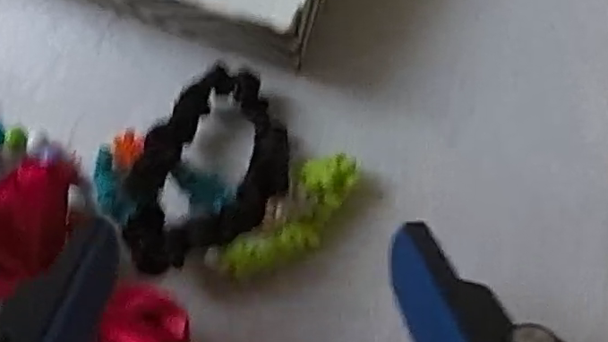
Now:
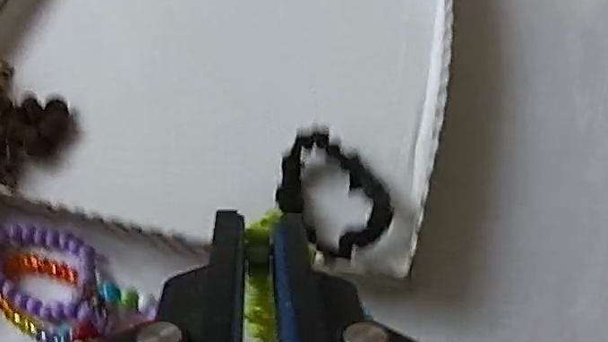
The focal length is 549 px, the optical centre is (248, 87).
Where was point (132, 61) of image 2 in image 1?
out of view
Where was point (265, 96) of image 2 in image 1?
out of view
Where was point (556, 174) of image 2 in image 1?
out of view
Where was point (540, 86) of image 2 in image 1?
out of view
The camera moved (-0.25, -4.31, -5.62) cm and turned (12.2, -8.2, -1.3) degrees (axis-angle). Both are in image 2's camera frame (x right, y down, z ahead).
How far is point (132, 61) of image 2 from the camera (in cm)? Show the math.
Same point in image 1: out of view, so can't triangulate
Depth ~ 35.6 cm
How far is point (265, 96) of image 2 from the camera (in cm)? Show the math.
Same point in image 1: out of view, so can't triangulate
Depth ~ 31.2 cm
